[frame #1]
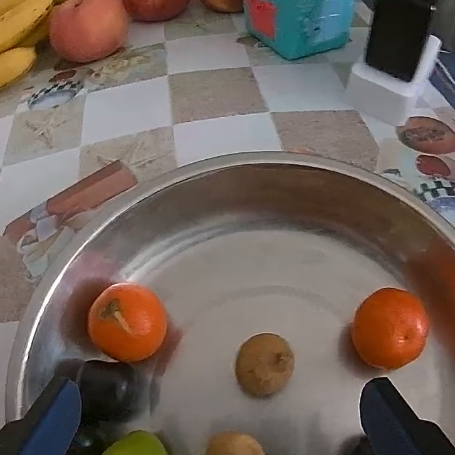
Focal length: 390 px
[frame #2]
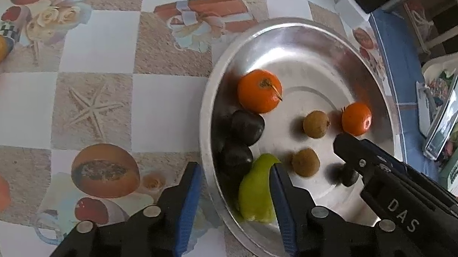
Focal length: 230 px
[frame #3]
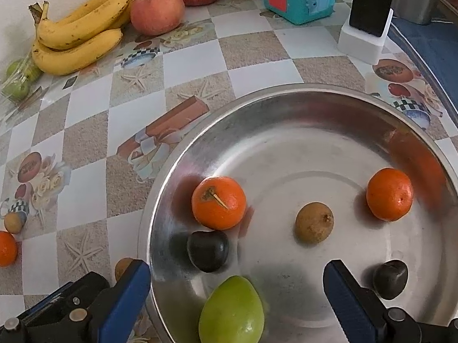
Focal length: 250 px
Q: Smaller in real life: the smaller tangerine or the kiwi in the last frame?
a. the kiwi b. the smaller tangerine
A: a. the kiwi
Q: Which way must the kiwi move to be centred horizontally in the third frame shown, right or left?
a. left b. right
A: a. left
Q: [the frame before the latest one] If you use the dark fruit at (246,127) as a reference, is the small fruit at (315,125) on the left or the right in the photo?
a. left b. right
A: b. right
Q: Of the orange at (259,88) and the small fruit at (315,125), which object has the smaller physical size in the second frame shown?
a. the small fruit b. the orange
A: a. the small fruit
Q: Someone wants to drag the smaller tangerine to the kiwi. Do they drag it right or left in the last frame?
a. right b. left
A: a. right
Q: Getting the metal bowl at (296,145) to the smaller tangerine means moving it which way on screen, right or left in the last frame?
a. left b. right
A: a. left
